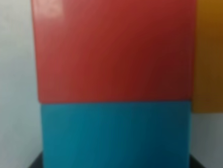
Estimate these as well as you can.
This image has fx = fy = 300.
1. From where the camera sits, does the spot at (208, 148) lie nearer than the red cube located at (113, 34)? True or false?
False.
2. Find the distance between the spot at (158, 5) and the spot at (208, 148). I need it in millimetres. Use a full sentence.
Measured in 3D, the distance from the spot at (158, 5) to the spot at (208, 148) is 58 mm.
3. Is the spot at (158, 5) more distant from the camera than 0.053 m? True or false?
True.
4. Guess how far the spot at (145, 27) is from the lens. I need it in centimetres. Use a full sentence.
From where the picture was taken, the spot at (145, 27) is about 7.8 cm away.
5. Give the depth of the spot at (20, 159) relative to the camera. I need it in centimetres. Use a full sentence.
The spot at (20, 159) sits 11.0 cm from the camera.
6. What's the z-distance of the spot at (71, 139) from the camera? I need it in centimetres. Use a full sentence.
The spot at (71, 139) appears at a camera distance of 8.4 cm.
